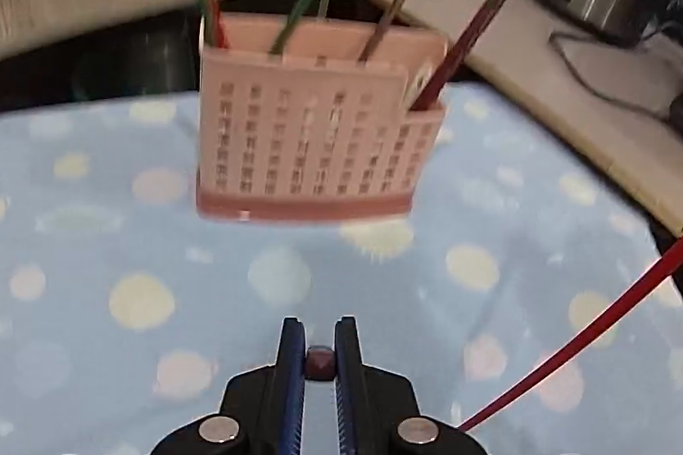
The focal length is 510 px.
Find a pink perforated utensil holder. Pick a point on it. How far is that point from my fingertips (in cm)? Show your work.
Where the fingertips would meet: at (318, 331), depth ≈ 13.1 cm
Pink perforated utensil holder: at (310, 132), depth ≈ 35.5 cm
Forward = object depth − fingertip depth = 35.5 − 13.1 = 22.4 cm
Right of the fingertips ≈ -0.6 cm
Down from the fingertips ≈ -8.2 cm
Total distance = √(forward² + right² + down²) = √(22.4² + (-0.6)² + (-8.2)²) = 23.9 cm
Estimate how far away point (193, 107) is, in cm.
49.6
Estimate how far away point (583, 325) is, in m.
0.38
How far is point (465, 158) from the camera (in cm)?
51.2
